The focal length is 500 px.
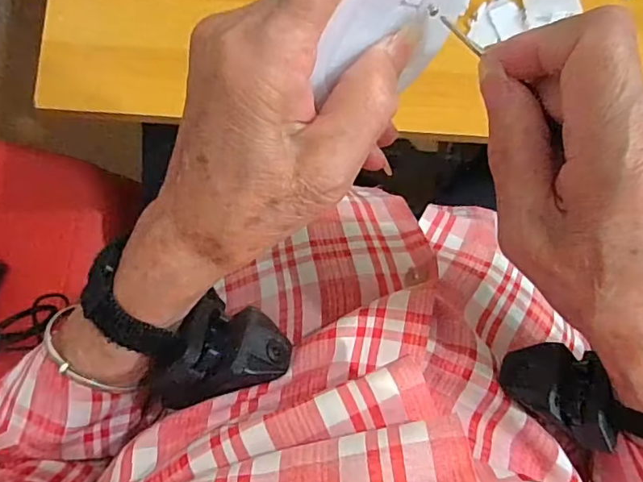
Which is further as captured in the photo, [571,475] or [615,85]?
[571,475]

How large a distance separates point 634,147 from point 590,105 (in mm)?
17

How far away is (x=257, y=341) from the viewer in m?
0.220

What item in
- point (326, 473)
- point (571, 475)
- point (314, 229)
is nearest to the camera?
point (326, 473)

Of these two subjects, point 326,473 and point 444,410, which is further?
point 444,410

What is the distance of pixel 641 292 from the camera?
0.530 ft

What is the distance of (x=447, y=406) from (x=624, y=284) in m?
0.109

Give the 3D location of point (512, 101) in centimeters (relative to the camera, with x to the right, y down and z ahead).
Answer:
(6.7, -4.9, 17.5)

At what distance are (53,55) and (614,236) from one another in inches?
16.62

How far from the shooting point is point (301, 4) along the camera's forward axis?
5.81 inches

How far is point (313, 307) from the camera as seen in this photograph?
263 mm

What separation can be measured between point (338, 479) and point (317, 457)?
1.3cm

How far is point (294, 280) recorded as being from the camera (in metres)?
0.274

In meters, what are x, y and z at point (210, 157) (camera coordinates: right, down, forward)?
(-0.035, -0.026, 0.167)

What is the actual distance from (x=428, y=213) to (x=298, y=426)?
0.165 metres

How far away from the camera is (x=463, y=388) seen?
0.762 feet

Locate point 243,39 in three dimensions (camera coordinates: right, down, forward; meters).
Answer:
(-0.022, -0.057, 0.151)

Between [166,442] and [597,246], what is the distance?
18.8 cm

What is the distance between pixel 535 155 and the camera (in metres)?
0.170

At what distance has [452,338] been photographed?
241mm

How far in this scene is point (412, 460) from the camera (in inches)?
6.52

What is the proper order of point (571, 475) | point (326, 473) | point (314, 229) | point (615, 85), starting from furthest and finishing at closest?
point (314, 229) > point (571, 475) > point (326, 473) > point (615, 85)

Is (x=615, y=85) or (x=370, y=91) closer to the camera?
(x=615, y=85)
